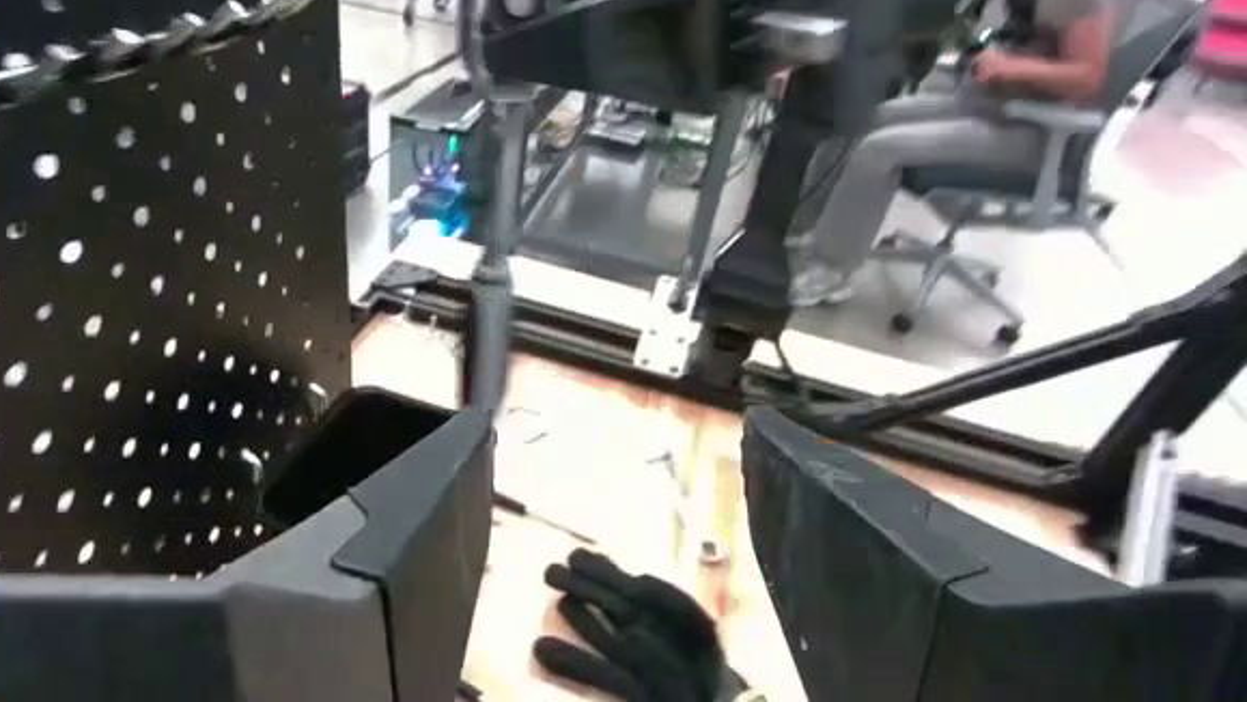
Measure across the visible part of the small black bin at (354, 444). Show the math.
Actual size: about 8.7 cm
Edges: (261, 502), (410, 396)
Size in the image = sqrt((410 - 261)^2 + (502 - 396)^2) = 183 px
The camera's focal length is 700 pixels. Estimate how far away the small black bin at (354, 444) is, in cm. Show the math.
Depth = focal length * actual size / size in the image = 700 * 8.7 / 183 = 33.3 cm
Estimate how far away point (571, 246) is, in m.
2.513
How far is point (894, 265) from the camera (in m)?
2.990
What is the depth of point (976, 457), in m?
0.680
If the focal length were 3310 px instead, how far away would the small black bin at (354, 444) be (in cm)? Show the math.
Depth = focal length * actual size / size in the image = 3310 * 8.7 / 183 = 157.4 cm
